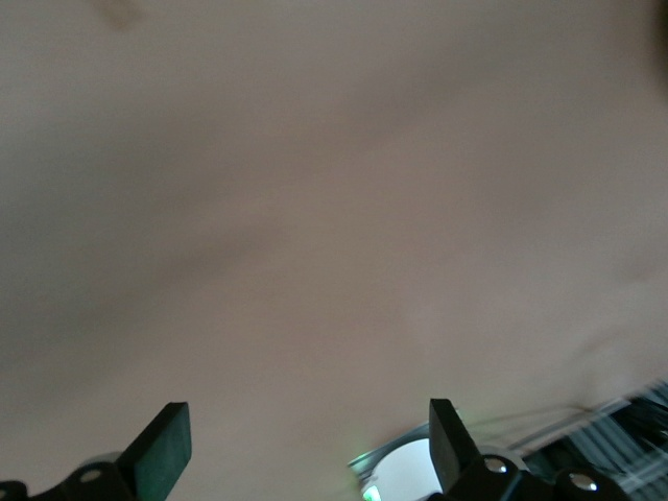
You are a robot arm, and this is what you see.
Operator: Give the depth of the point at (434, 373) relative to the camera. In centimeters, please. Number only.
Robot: 57.9
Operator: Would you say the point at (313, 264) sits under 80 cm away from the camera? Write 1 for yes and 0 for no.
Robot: 1
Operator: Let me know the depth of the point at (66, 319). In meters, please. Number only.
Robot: 0.395
